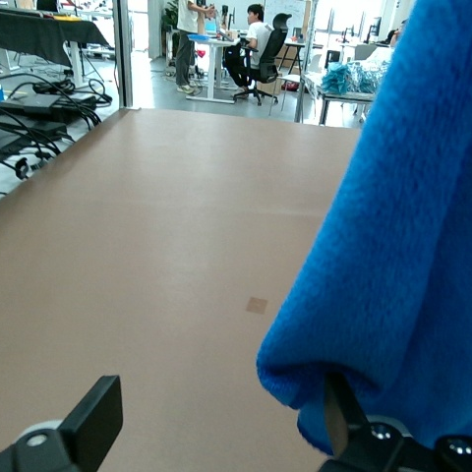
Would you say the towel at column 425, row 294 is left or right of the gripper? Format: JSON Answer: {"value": "right"}
